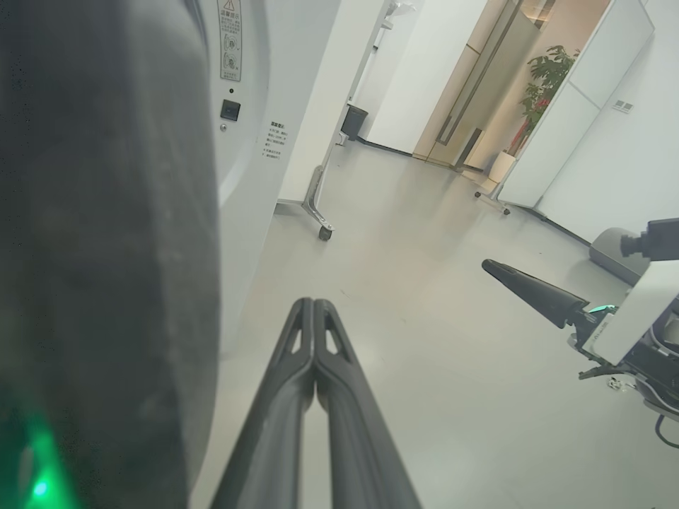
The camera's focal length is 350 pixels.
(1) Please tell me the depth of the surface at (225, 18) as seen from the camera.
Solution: 11.3 inches
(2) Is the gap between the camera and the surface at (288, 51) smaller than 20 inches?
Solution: yes
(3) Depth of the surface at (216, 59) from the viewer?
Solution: 12.0 inches
